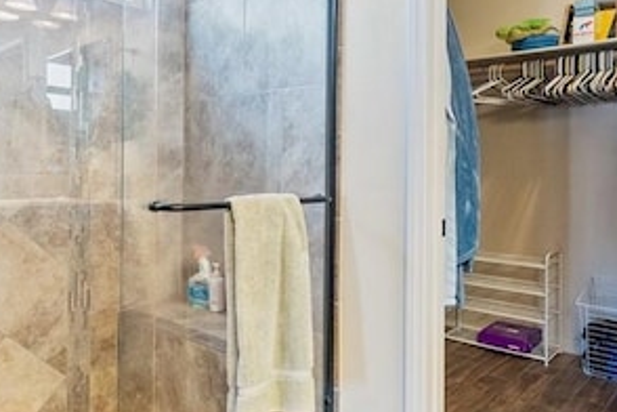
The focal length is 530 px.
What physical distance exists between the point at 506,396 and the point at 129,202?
1997 mm

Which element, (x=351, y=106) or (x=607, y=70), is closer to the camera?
(x=351, y=106)

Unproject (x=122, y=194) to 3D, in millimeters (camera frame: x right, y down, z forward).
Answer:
(-760, -54, 2222)

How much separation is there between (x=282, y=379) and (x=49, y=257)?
122 centimetres

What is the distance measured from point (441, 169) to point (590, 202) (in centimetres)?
178

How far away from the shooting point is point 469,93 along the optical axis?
6.50ft

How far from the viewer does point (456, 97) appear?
6.44 feet

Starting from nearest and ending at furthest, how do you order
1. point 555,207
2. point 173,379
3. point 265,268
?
point 265,268 < point 173,379 < point 555,207

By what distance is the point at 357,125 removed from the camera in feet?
6.08

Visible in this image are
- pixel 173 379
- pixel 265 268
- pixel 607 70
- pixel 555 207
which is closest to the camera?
pixel 265 268

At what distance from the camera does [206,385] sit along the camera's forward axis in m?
1.94

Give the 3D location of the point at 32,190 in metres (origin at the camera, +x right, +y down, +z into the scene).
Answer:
(-1.16, -0.07, 2.30)

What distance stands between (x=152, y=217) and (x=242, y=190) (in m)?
0.34

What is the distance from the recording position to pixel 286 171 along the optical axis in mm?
1970

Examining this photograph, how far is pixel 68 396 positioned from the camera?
2.39m

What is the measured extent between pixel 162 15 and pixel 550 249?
2.54 meters

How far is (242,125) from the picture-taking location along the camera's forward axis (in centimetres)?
214

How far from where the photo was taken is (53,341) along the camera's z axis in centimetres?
235

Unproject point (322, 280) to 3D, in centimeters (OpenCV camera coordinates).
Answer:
(6, 27, 193)

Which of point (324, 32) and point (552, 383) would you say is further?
point (552, 383)

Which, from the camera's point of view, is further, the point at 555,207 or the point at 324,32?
the point at 555,207

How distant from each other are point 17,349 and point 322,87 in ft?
5.40

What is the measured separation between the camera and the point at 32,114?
229cm
